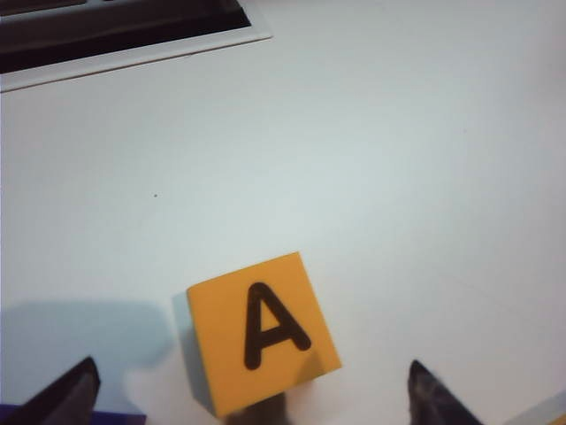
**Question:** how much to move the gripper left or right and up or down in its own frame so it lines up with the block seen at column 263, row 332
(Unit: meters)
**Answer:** 0.002 m left and 0.036 m down.

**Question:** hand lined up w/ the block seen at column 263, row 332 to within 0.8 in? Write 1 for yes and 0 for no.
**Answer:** 0

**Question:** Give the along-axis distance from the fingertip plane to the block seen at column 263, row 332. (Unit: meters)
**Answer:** 0.049 m forward.

